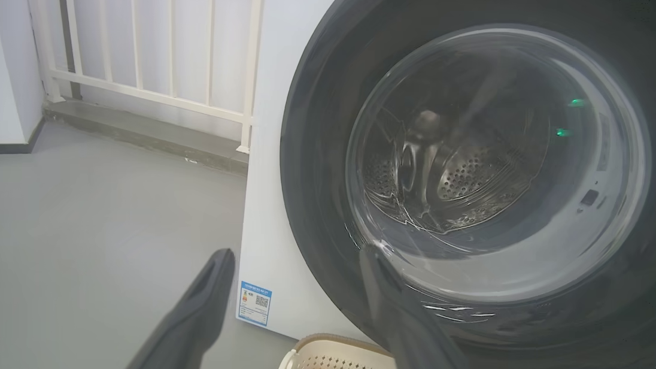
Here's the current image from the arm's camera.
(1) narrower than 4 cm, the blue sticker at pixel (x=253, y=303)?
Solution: No
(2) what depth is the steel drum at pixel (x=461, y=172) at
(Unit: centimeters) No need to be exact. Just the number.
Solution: 44
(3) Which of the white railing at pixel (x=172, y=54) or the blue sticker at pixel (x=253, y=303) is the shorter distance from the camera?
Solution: blue sticker
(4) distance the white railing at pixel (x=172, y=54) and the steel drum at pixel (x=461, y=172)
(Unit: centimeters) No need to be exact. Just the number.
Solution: 135
